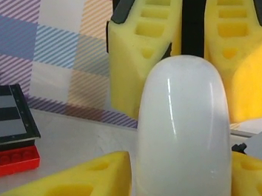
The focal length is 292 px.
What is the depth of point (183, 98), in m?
0.065
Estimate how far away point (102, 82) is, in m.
0.680
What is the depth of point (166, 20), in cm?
10.7
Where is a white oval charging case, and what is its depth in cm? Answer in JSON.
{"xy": [183, 138], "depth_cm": 6.3}
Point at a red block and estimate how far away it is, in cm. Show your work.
Location: (15, 159)
Opposite edges: (13, 149), (18, 172)
Span in the image = √((18 - 13)² + (172 - 149)²) = 24 px
Actual span ≈ 3.8 cm
Distance = focal length × actual span / span in the image = 292 × 3.8 / 24 = 46.2 cm
